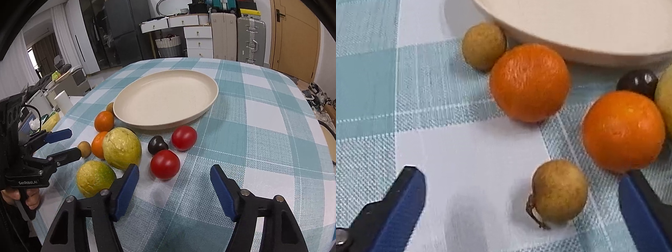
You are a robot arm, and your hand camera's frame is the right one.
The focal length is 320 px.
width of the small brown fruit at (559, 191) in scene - 1.0 in
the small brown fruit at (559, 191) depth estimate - 5.4 in
